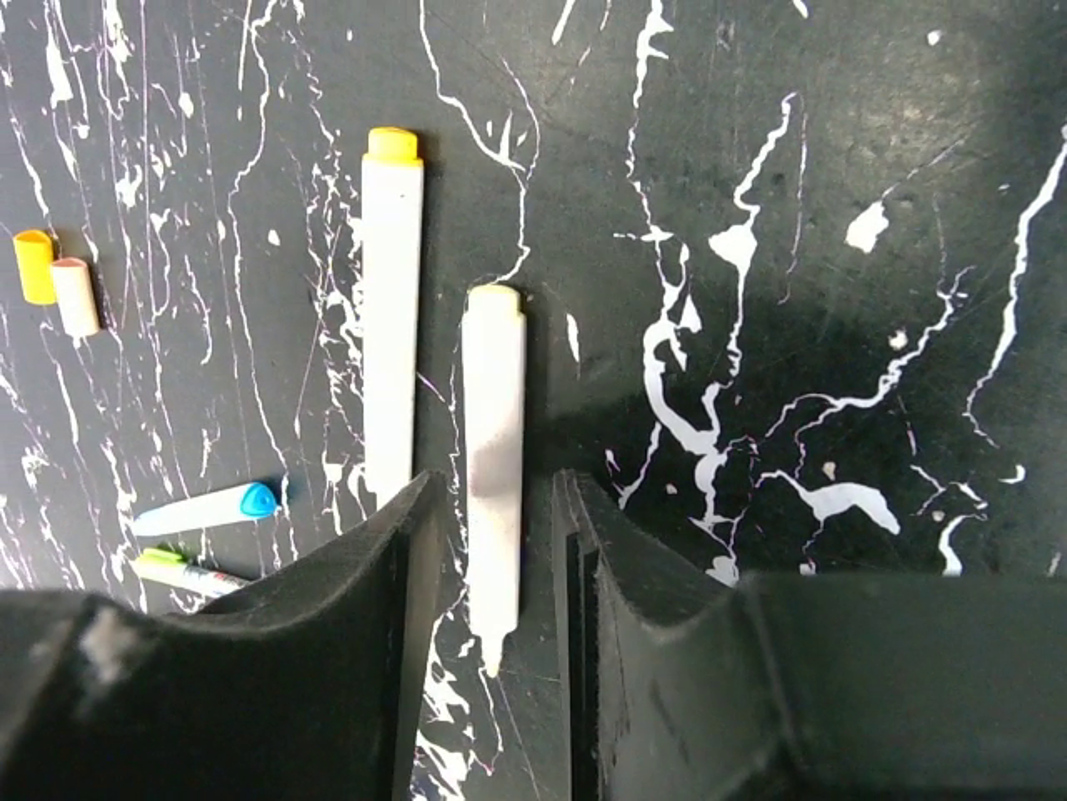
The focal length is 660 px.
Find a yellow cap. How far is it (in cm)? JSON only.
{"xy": [30, 242], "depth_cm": 27.2}
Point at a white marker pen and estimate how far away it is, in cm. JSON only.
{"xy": [494, 324], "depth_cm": 14.2}
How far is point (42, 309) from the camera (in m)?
0.31
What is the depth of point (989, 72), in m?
0.09
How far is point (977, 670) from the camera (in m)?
0.03
